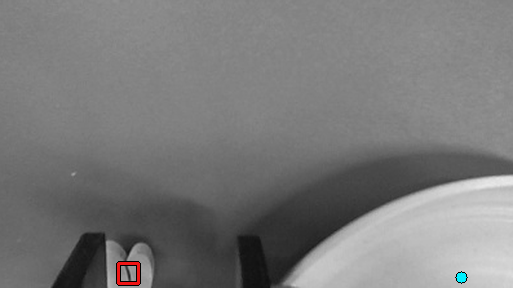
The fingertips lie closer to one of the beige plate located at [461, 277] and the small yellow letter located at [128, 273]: the small yellow letter.
